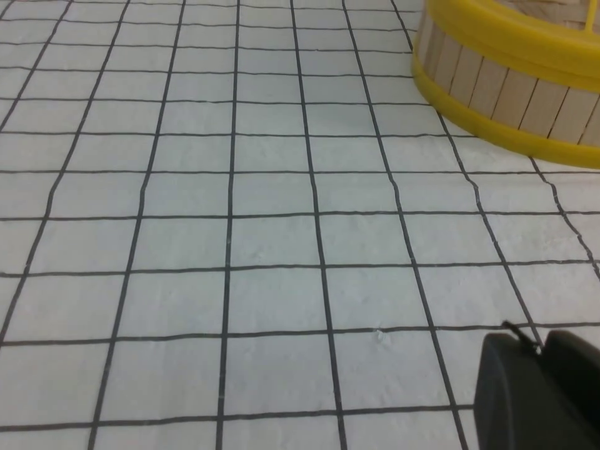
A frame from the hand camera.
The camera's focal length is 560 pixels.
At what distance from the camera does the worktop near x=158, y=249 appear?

0.287 metres

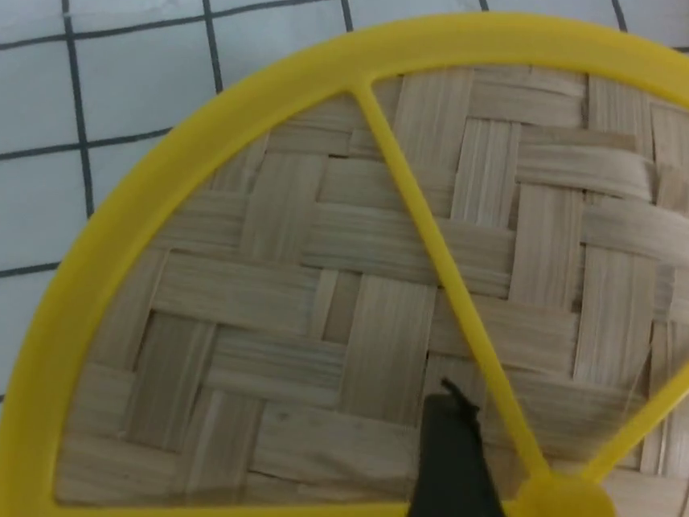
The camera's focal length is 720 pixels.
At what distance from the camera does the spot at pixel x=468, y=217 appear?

0.147 metres

